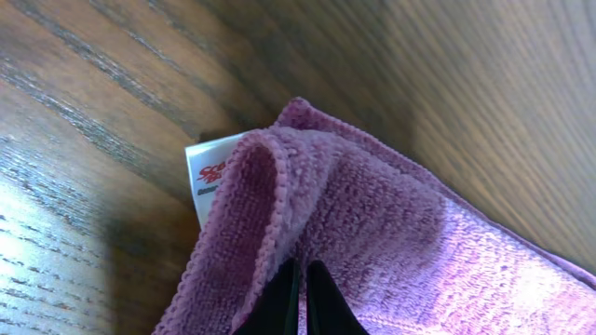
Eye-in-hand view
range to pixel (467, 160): 14.7cm.
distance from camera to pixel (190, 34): 8.6cm.
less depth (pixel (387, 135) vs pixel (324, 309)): Pixel (324, 309).
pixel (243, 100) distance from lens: 9.5cm.
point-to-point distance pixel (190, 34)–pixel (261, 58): 2.2cm.
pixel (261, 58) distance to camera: 9.6cm.
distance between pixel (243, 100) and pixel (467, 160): 11.4cm.
